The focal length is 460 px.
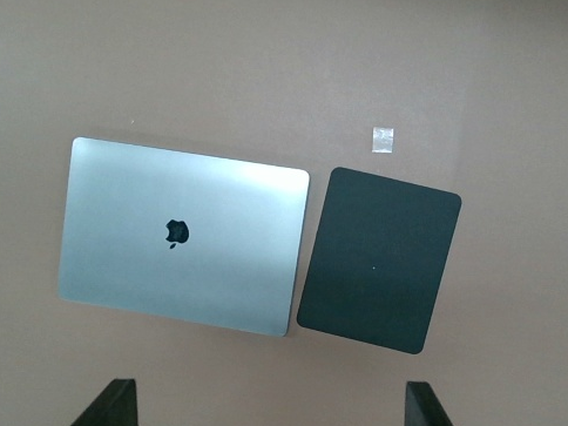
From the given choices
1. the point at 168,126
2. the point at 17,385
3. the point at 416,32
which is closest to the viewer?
the point at 416,32

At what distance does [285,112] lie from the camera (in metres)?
0.560

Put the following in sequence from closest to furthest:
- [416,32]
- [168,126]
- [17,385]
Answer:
[416,32] < [168,126] < [17,385]

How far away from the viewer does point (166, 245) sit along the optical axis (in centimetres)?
57.5

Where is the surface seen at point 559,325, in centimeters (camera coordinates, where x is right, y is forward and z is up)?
(33.9, 54.2, -13.9)

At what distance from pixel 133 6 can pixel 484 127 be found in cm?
45.5

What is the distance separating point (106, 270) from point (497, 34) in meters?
0.560

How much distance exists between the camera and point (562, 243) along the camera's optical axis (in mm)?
535

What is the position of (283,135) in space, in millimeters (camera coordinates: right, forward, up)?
(0, 562, 95)

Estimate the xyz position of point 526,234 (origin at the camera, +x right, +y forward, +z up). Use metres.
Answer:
(0.294, 0.539, -0.026)

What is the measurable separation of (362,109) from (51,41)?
401mm

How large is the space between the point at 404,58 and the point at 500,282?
0.297 m

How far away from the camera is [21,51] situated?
1.937ft

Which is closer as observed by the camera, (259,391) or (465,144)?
(465,144)

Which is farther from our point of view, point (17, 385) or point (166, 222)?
point (17, 385)

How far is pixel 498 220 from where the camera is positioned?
54.2cm

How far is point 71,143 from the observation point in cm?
59.1

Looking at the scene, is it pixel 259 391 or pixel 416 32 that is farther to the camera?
pixel 259 391

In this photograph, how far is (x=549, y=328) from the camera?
0.544 m

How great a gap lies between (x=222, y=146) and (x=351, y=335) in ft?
0.940

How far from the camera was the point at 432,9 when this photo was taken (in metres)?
0.534

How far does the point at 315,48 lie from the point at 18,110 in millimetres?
388

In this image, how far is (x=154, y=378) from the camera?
1.969ft
